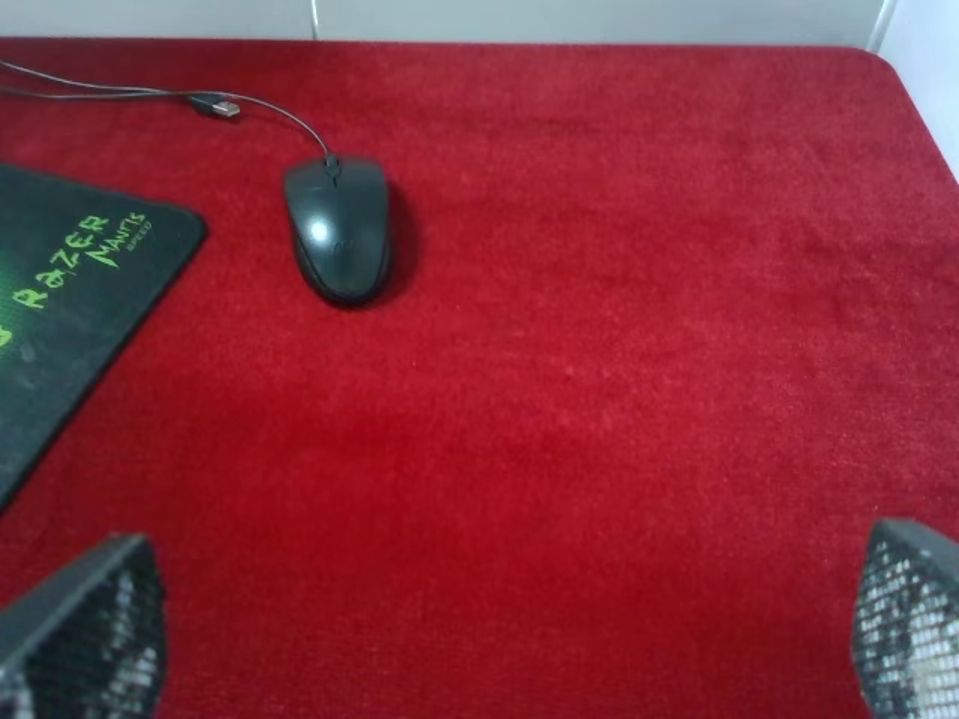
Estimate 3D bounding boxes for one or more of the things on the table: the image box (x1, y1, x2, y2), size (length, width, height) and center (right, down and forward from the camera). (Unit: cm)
black computer mouse: [285, 156, 391, 306], [8.8, 5.4, 3.8], [-7.5, -7.0, 49.7] cm

